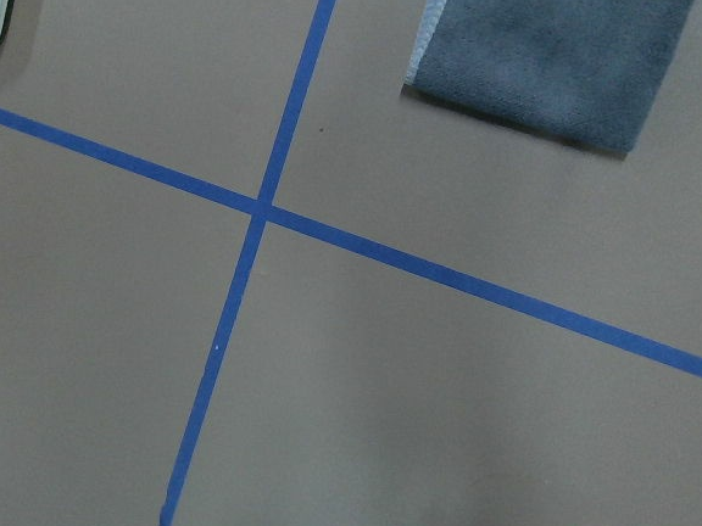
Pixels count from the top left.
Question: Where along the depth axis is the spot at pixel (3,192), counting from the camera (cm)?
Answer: 38.4 centimetres.

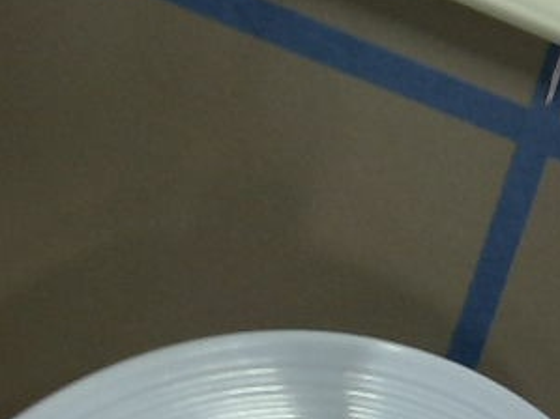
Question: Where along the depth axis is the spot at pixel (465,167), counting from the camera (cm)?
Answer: 24.1 centimetres.

